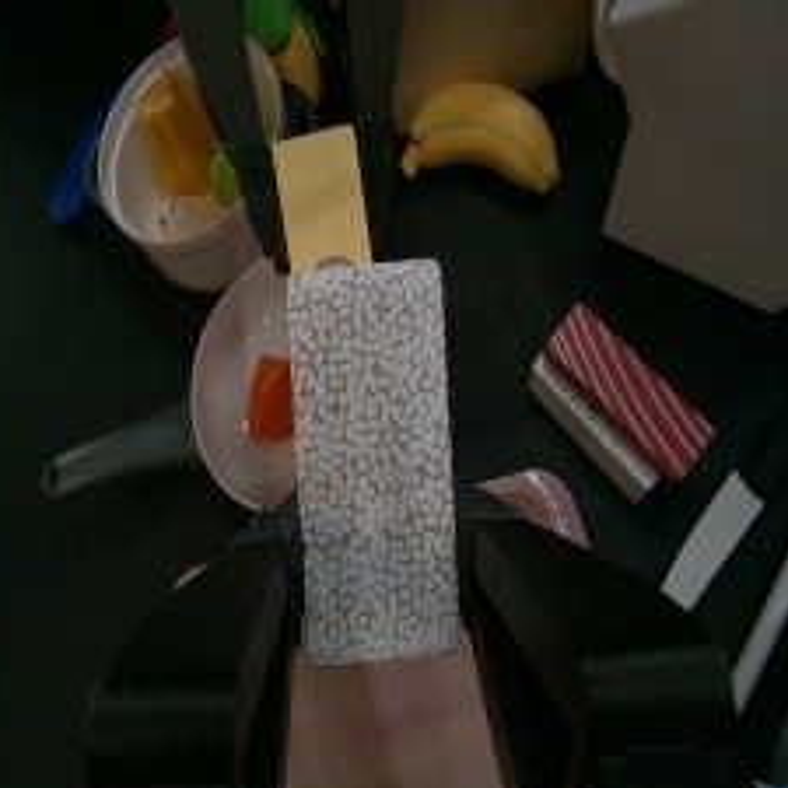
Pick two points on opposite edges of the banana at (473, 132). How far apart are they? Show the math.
Physical span ≈ 8.5 cm
Edges: (411, 125), (551, 141)
Span in the image = √((551 − 411)² + (141 − 125)²) = 141 px
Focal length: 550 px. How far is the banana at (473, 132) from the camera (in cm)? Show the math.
Depth = focal length × physical span ÷ span in the image = 550 × 8.5 ÷ 141 = 33.2 cm
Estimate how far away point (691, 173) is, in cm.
25.4
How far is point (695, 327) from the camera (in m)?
0.29
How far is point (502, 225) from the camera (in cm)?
33.2
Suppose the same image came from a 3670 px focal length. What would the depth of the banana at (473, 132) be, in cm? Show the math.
Depth = focal length × physical span ÷ span in the image = 3670 × 8.5 ÷ 141 = 221.2 cm
